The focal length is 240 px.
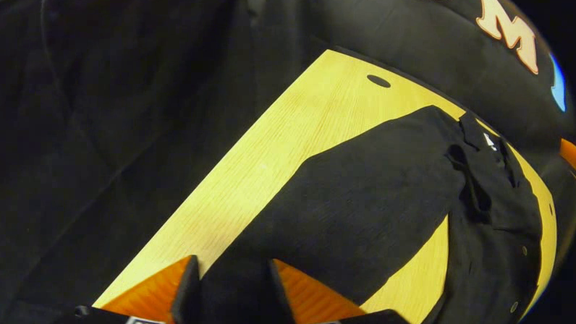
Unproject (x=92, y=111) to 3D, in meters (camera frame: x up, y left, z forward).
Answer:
(0.080, 0.240, 0.206)

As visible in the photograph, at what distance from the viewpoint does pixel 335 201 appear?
0.174 meters

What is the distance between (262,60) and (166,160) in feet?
1.846

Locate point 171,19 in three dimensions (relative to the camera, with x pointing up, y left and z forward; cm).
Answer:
(29.7, 18.5, 29.7)

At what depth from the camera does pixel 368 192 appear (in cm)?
18.8

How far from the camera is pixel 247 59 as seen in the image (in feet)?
2.317

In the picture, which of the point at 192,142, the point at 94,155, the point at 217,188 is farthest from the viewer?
the point at 192,142

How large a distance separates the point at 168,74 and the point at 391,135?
379 millimetres

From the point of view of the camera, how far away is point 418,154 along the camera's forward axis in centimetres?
24.7

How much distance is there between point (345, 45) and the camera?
2.189 feet

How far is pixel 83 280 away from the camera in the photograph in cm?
20.9

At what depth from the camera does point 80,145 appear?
7.78 inches

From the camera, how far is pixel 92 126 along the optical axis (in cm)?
21.3

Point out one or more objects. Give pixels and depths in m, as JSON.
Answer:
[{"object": "table", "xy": [273, 141], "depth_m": 0.211}]

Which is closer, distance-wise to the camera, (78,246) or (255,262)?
(255,262)

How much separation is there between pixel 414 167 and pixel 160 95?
40.4cm

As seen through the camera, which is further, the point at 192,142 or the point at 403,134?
the point at 192,142

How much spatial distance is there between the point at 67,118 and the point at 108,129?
0.074m
